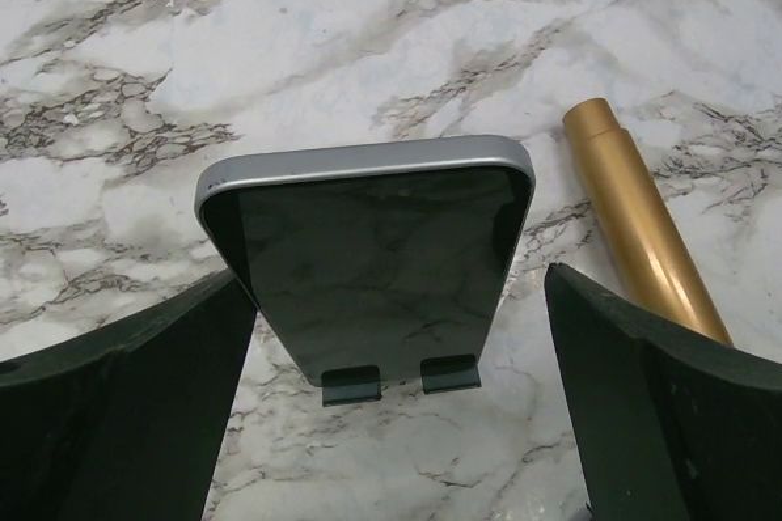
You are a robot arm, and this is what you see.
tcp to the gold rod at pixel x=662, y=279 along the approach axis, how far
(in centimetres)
4.5 centimetres.
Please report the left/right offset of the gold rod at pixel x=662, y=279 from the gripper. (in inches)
Right: 4.6 inches.
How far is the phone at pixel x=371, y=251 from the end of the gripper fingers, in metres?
0.026 metres.
